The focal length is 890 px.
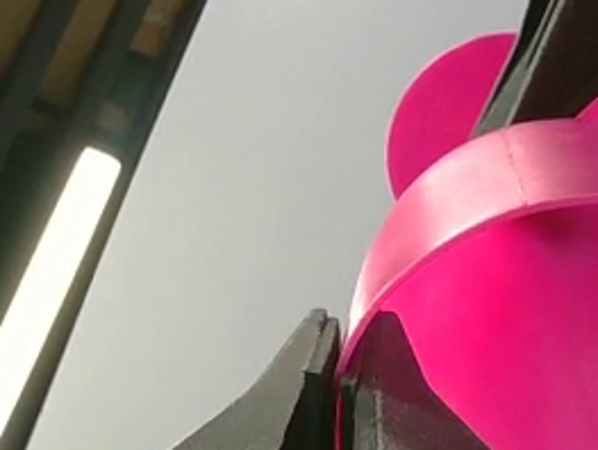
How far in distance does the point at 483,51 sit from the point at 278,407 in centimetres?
18.1

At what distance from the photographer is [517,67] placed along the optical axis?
207 millimetres

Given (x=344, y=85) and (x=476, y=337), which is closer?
(x=476, y=337)

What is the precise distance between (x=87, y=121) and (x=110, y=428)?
3.692 ft

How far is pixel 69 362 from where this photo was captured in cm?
99.1

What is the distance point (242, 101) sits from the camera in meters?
0.926

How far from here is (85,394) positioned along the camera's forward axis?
0.963 meters

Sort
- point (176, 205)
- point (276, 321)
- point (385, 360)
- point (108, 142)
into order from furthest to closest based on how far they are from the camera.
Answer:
point (108, 142) → point (176, 205) → point (276, 321) → point (385, 360)

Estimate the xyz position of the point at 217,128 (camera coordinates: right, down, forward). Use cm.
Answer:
(-8.3, -10.0, 93.7)

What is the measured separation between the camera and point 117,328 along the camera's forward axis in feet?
3.133

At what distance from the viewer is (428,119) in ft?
0.867

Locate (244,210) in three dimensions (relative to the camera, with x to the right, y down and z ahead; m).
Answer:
(-0.052, -0.015, 0.885)

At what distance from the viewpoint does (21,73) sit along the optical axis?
186.3 centimetres

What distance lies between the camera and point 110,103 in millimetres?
2021

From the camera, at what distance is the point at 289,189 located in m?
0.854

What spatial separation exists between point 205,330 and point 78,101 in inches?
46.84

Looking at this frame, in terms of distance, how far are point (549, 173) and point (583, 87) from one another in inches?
2.41

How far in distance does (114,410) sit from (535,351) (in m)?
0.803

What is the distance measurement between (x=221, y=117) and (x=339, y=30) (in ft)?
0.524

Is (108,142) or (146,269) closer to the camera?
(146,269)

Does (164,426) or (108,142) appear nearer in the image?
(164,426)

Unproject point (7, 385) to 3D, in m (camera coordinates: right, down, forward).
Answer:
(-0.606, 0.336, 1.939)

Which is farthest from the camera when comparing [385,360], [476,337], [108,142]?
[108,142]
